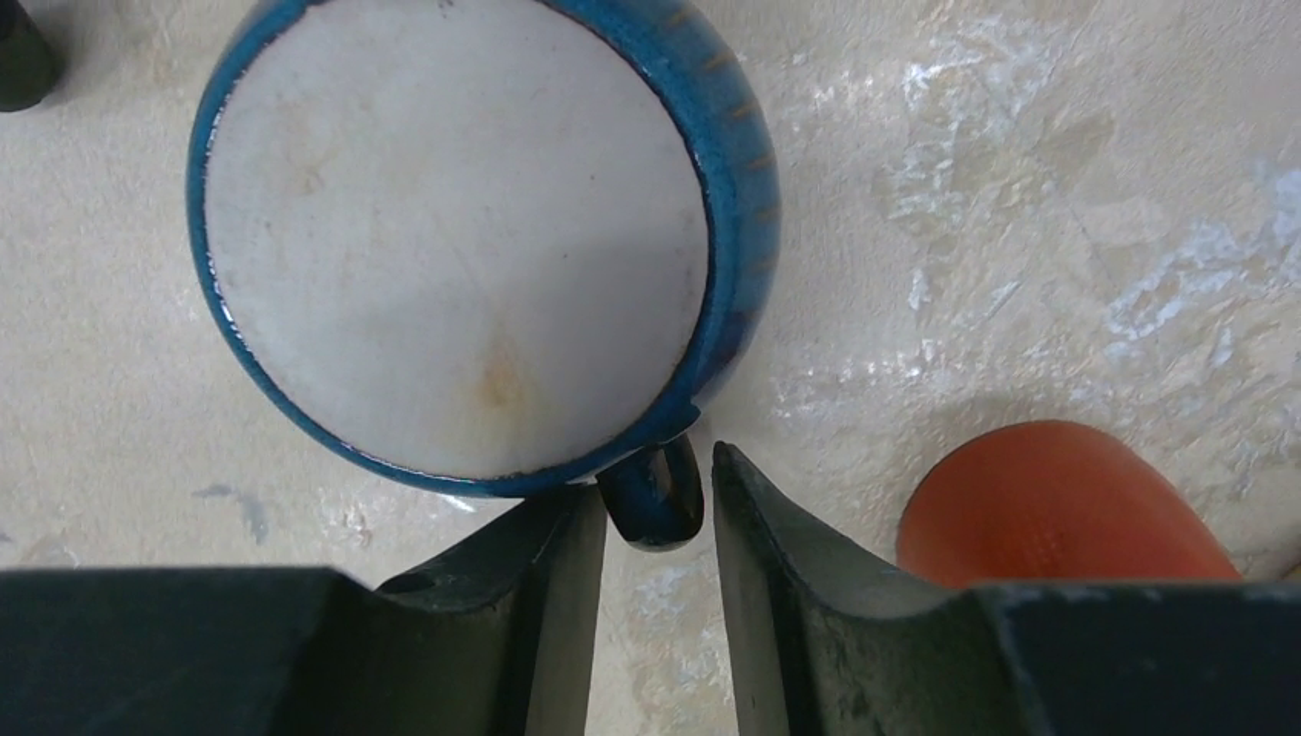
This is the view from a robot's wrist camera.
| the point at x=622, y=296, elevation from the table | 2 in |
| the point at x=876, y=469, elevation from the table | 0 in |
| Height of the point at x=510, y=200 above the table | 2 in |
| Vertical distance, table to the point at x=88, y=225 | 0 in |
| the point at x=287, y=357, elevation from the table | 2 in |
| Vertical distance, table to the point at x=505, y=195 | 2 in |
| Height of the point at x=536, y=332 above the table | 2 in |
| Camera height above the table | 6 in |
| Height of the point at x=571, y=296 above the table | 2 in |
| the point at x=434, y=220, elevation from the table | 2 in |
